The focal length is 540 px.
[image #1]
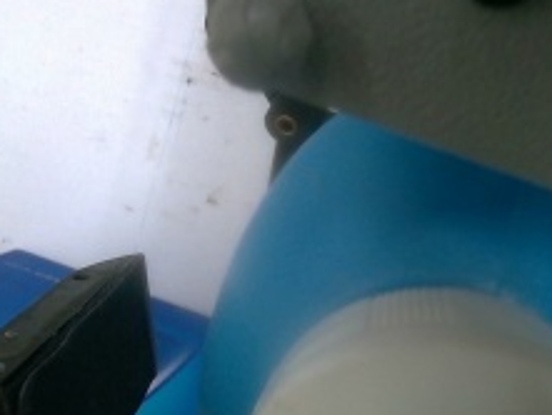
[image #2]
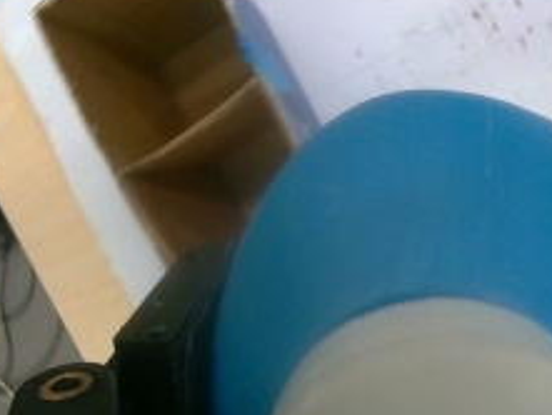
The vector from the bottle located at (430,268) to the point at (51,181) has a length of 0.52 m.
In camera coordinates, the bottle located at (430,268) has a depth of 0.06 m.
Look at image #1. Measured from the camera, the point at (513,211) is 0.06 m away.
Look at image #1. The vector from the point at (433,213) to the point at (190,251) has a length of 0.32 m.
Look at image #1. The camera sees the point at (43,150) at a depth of 0.38 m.
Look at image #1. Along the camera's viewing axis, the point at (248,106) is 0.35 m out.
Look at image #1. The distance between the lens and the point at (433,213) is 0.06 m.
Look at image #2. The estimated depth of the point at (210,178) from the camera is 0.45 m.
